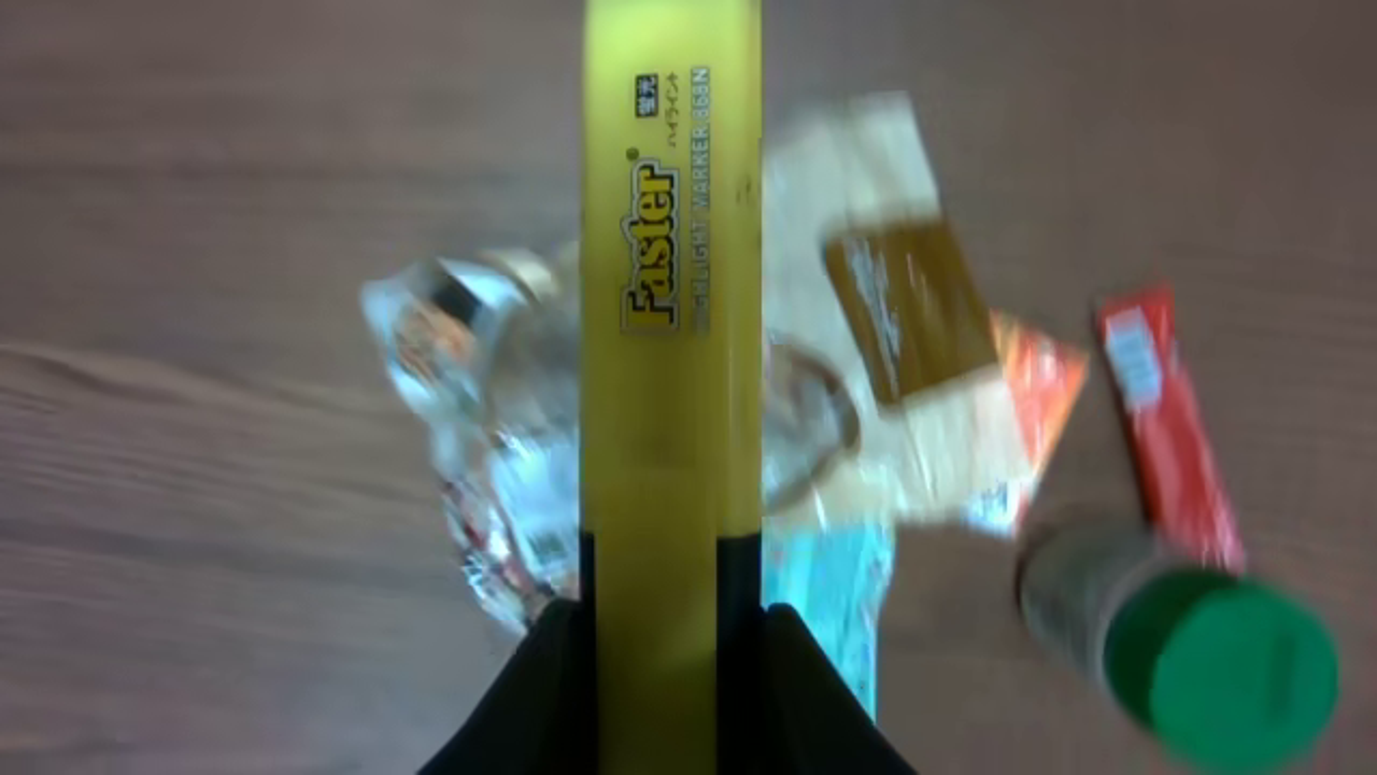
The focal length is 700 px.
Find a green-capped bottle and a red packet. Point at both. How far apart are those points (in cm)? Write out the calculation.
Green-capped bottle: at (1210, 661), depth: about 22.9 cm
Red packet: at (1165, 420), depth: about 29.4 cm
Difference in the image plane: about 8.2 cm
Depth difference = 29.4 - 22.9 = 6.5 cm
Total distance = sqrt(difference in the image plane^2 + depth difference^2) = sqrt(8.2^2 + 6.5^2) = 10.5 cm
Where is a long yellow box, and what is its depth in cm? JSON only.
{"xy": [670, 323], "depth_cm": 8.5}
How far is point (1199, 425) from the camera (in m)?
0.294
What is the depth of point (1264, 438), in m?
0.308
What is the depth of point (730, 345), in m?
0.086
